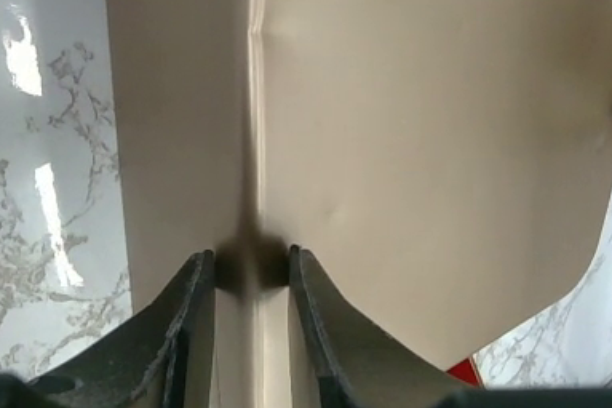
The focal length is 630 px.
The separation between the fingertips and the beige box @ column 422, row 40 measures 3 inches.
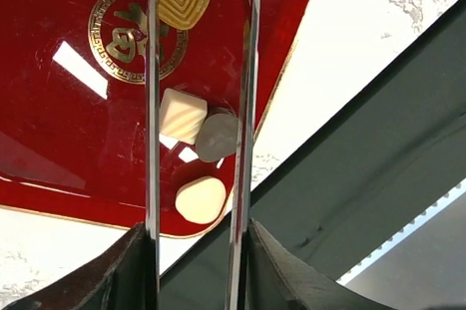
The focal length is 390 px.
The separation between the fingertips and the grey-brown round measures 4 inches.
